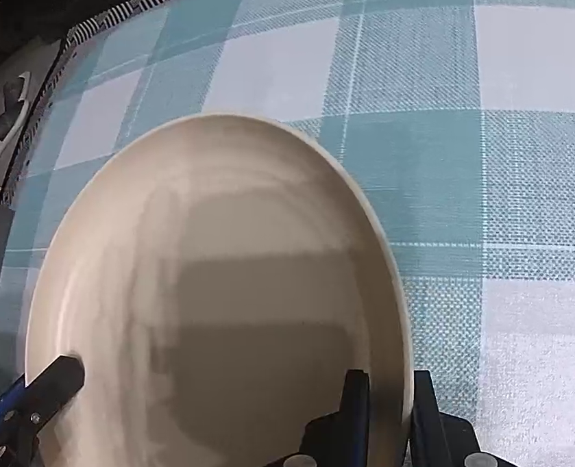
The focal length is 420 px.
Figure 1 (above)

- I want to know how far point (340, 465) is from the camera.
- 8 cm
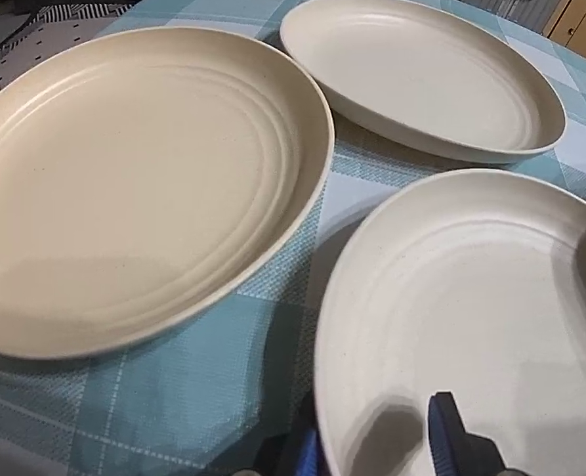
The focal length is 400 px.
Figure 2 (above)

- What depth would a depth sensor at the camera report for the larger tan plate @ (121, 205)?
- 17 cm
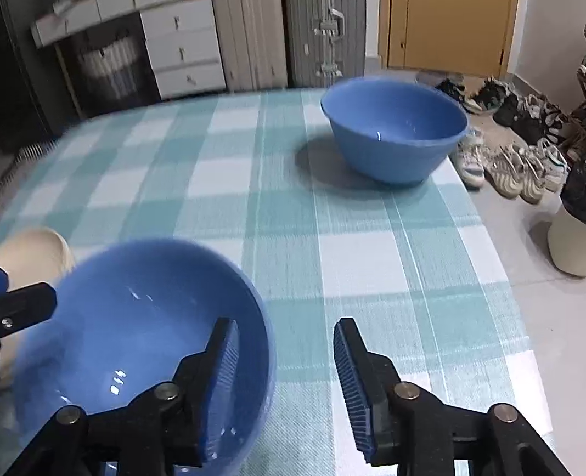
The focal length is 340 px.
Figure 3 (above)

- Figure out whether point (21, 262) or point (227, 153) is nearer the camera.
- Point (21, 262)
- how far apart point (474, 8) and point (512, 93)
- 65 cm
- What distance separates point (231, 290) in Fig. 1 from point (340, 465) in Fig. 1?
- 10 cm
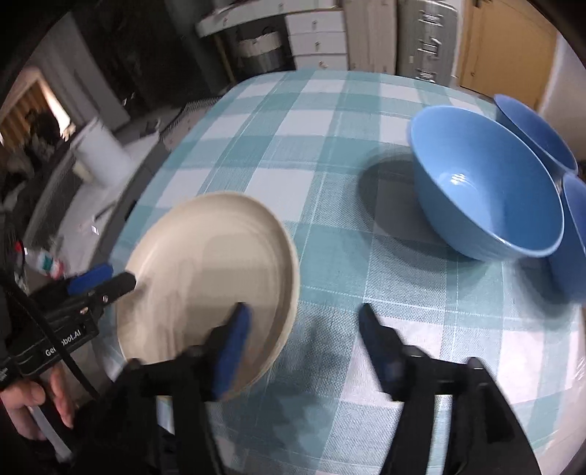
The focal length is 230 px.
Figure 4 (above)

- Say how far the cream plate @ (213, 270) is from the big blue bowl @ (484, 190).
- 31 cm
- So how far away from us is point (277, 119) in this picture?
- 32 cm
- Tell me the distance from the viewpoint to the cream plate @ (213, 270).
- 20 cm
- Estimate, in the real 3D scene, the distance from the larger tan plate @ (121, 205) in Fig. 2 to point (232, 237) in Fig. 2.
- 6 cm
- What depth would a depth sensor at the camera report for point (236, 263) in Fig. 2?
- 14 cm
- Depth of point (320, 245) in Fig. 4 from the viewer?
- 21 cm
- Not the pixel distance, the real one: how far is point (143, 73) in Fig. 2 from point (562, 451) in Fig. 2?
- 28 cm
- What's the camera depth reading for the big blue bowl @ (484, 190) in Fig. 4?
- 19 cm
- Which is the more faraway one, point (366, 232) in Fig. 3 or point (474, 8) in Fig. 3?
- Point (474, 8) in Fig. 3
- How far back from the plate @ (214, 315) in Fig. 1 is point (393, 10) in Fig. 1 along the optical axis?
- 4 cm
